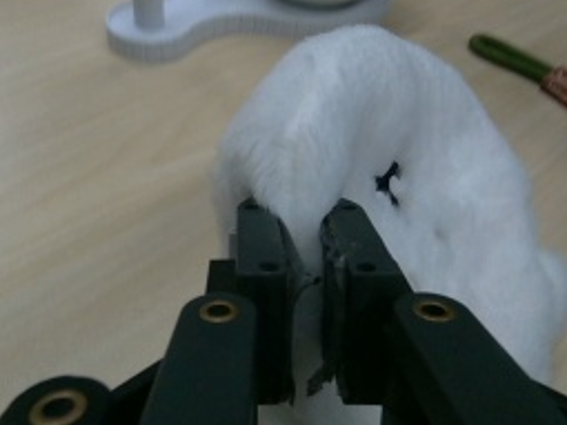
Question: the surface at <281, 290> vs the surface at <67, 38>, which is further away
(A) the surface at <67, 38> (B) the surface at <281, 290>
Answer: A

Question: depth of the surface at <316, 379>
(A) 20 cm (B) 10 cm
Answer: B

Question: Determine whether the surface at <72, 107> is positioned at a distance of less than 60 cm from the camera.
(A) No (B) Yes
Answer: B

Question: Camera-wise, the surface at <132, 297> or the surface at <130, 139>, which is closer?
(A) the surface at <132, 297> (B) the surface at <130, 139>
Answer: A

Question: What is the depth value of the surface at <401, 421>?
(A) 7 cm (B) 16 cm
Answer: A

